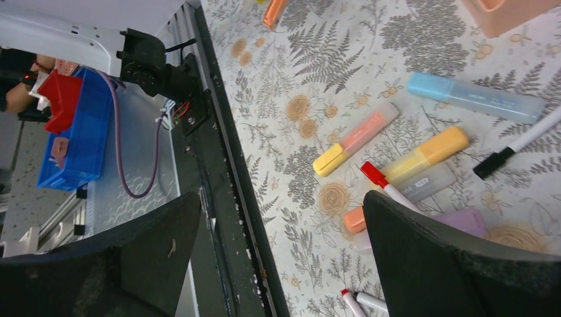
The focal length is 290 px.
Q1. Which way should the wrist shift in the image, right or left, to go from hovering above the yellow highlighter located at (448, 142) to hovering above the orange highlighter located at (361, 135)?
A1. left

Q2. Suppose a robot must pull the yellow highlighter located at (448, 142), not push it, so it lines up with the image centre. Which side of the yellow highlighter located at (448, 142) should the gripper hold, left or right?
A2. left

